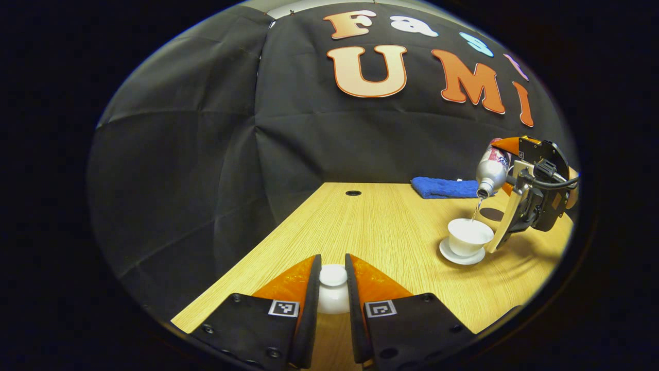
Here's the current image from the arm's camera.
Operator: Would you say the surface at (374, 117) sits under 400 mm away from the camera?
Options: Yes | No
Robot: No
Operator: Compare the depth of the surface at (236, 133) and the surface at (370, 260); which is closer to the camera?
Options: the surface at (370, 260) | the surface at (236, 133)
Robot: the surface at (370, 260)
Operator: Give me the depth of the surface at (364, 204).
Options: 1505 mm | 480 mm | 271 mm | 850 mm
Robot: 480 mm
Operator: Distance of the surface at (379, 94) from the lens?
Options: 506 mm | 1050 mm
Robot: 506 mm
Operator: Work out how far the surface at (457, 188) is from the camera's viewpoint.
Options: 963 mm | 461 mm
Robot: 461 mm
